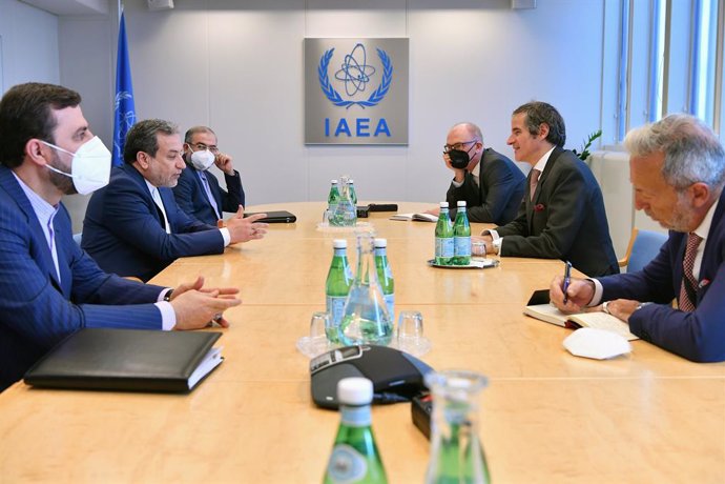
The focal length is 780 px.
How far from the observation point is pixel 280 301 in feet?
8.41

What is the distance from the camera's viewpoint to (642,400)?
1569 millimetres

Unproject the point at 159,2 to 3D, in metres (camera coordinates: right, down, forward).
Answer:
(-2.01, -2.36, 7.67)

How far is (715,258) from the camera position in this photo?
83.7 inches

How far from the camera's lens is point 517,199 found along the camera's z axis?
526 centimetres

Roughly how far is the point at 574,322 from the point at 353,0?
245 inches

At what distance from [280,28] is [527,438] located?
23.0 feet

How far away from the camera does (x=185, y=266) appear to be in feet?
10.9

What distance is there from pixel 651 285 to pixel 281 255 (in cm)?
167

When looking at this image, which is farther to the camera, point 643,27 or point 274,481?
point 643,27

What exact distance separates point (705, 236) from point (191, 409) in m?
1.51

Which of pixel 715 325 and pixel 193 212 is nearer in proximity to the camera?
pixel 715 325

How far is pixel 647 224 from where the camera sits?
19.5ft

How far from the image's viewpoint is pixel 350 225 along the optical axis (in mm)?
4766

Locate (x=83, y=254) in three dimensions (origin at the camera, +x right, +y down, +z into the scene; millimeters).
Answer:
(-982, 43, 2738)

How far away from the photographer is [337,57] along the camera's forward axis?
25.6 feet

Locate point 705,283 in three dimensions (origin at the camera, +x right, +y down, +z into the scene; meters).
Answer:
(0.95, 0.12, 2.16)

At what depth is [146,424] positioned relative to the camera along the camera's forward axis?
1.44 meters

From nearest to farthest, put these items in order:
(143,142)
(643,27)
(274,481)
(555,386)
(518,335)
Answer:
(274,481)
(555,386)
(518,335)
(143,142)
(643,27)

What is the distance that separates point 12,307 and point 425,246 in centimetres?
219

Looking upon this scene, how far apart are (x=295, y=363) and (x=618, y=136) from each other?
647 centimetres

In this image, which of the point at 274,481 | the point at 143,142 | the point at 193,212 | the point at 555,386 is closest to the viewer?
the point at 274,481

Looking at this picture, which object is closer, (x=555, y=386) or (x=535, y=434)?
(x=535, y=434)
